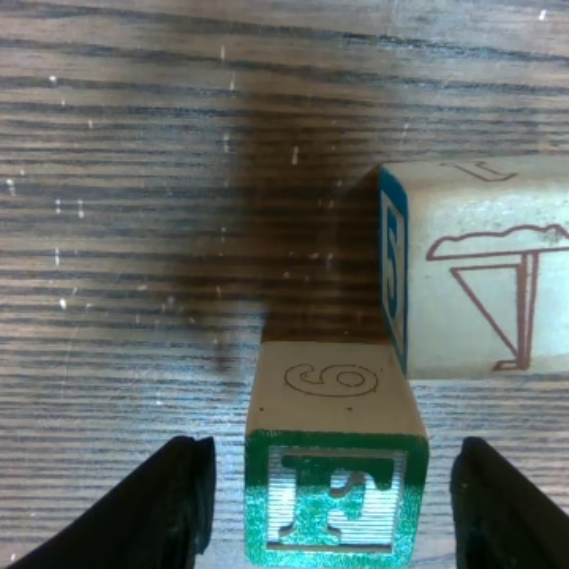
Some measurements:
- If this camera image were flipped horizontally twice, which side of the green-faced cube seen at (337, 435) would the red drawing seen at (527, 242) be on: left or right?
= right
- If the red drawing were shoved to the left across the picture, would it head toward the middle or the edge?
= the middle
